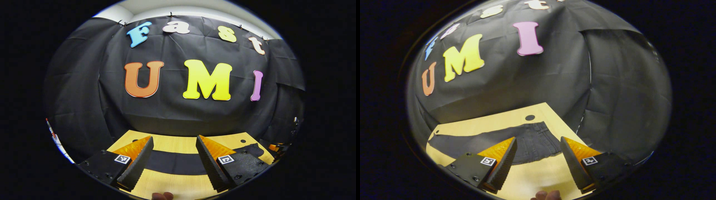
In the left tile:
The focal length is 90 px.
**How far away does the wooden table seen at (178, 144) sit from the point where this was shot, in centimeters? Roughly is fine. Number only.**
54

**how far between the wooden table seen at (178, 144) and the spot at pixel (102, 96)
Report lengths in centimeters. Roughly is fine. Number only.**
76

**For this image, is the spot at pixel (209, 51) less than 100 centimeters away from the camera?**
yes

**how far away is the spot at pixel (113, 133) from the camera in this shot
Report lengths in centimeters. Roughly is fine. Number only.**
66

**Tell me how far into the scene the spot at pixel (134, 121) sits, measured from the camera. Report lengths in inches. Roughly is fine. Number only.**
25

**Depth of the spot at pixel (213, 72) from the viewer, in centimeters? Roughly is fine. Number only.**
53

